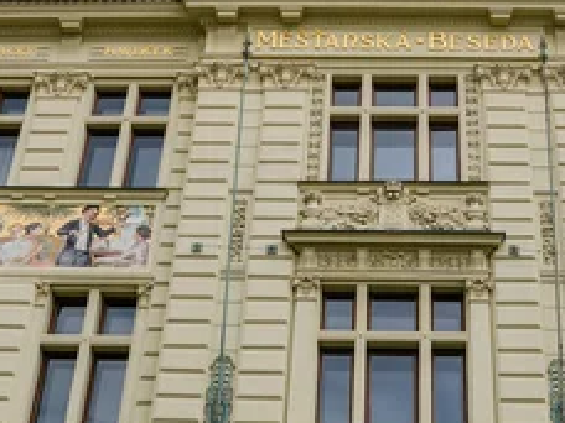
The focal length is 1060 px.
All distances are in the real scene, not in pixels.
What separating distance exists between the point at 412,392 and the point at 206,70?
778 cm

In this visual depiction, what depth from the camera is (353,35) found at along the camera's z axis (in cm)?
2108

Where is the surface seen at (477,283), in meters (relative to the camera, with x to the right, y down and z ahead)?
(3.25, 1.20, 17.52)

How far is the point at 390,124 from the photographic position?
800 inches

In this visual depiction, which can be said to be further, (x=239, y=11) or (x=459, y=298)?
(x=239, y=11)

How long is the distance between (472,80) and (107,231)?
745 centimetres

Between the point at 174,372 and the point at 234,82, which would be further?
the point at 234,82

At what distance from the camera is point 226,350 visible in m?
17.3

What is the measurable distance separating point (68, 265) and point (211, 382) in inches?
146

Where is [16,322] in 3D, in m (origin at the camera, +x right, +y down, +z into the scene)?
(-4.40, 1.85, 18.22)

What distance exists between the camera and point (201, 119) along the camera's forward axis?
2027 centimetres

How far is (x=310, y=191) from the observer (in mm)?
19023

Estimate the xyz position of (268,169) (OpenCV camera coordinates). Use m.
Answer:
(-0.23, -0.77, 19.35)

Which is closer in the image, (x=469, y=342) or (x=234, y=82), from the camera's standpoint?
(x=469, y=342)

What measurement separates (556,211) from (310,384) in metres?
5.36

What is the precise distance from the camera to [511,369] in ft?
54.2

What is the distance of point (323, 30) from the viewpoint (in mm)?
21212

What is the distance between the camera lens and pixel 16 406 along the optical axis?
1740 centimetres

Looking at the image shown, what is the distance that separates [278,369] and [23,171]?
6609 millimetres

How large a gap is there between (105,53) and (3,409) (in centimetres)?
779

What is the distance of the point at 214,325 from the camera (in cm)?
1756
